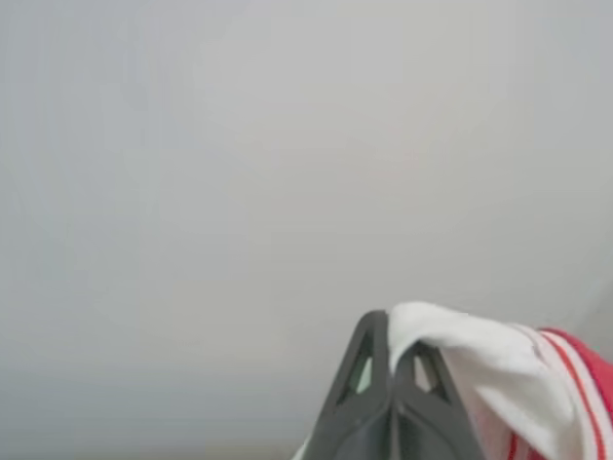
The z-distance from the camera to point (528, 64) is 42.0 centimeters.
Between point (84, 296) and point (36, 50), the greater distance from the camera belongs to point (84, 296).
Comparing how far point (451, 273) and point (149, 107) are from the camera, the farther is point (451, 273).
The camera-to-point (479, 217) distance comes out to 50.0 centimeters.
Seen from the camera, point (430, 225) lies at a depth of 48.9 centimeters.
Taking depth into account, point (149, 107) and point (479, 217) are 31.8 centimeters apart.
